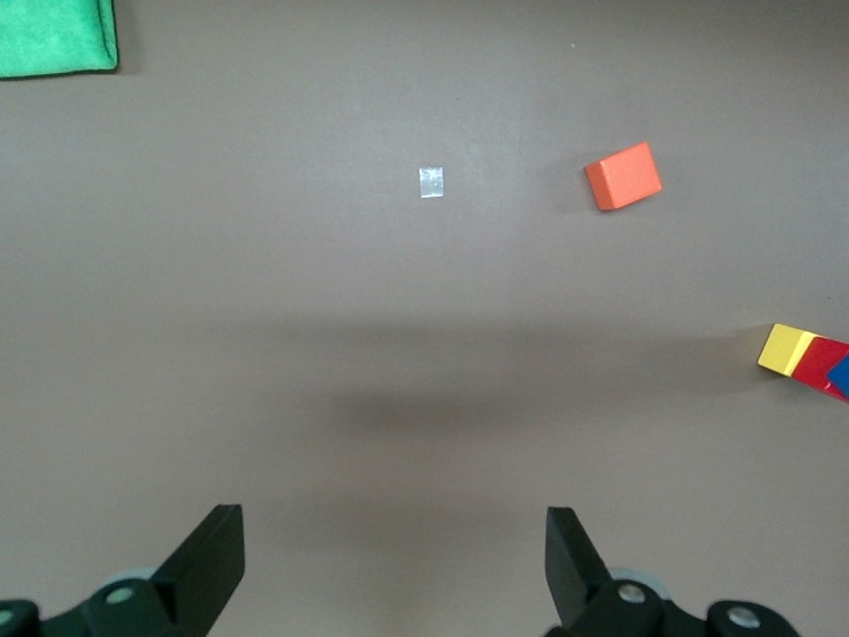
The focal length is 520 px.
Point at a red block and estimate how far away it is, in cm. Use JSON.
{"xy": [624, 178], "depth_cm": 49.4}
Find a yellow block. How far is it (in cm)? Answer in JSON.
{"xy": [785, 348], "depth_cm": 53.9}
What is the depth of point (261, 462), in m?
0.594
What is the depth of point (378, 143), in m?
0.531
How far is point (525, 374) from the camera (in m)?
0.576
